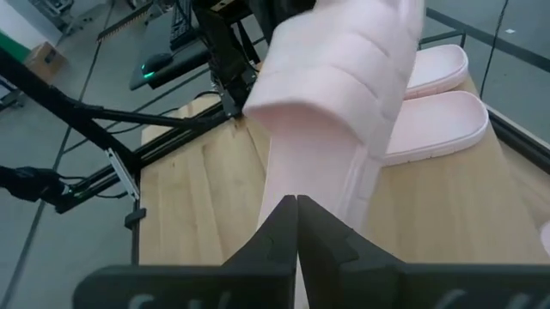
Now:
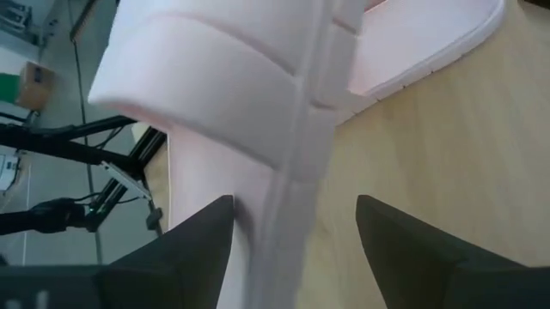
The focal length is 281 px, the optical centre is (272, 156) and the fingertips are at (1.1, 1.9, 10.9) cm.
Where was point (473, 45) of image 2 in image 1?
[462, 147]
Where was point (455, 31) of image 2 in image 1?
[452, 133]
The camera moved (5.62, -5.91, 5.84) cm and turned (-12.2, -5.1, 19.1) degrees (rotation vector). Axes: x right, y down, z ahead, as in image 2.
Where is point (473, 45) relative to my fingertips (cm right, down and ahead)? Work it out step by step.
In image 1: (462, 147)
Lens distortion: small
Corrected for the turn = (462, 147) rotated by (12.2, 5.1, -19.1) degrees = (487, 9)
Parallax in y = 9 − 45 = -36 px
Pixels from centre = 9 − 156 = -147 px
Depth = (focal length × move down − pixels from centre × move ahead) ÷ parallax = (281 × (-5.91) − (-147) × 5.84) ÷ (-36) = (-1660.71 − (-858.48)) ÷ (-36) = -802.23 ÷ (-36) = 22.3 cm
Right of the camera ≈ 16.2 cm
Down from the camera ≈ -8.9 cm
From the fingertips = (right, down, depth) − fingertips = (16.2, -8.9, 22.3) − (1.1, 1.9, 10.9) = (15.1, -10.8, 11.4) cm
Between the fingers? no
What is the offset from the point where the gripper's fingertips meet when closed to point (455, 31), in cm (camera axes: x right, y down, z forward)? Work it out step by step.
In image 1: (452, 133)
Lens distortion: small
Corrected for the turn = (452, 133) rotated by (12.2, 5.1, -19.1) degrees = (472, -3)
Parallax in y = -3 − 31 = -34 px
Pixels from centre = -3 − 156 = -159 px
Depth = (focal length × move down − pixels from centre × move ahead) ÷ parallax = (281 × (-5.91) − (-159) × 5.84) ÷ (-34) = (-1660.71 − (-928.56)) ÷ (-34) = -732.15 ÷ (-34) = 21.5 cm
Right of the camera ≈ 14.2 cm
Down from the camera ≈ -9.7 cm
From the fingertips = (right, down, depth) − fingertips = (14.2, -9.7, 21.5) − (1.1, 1.9, 10.9) = (13.1, -11.6, 10.6) cm
Between the fingers? no
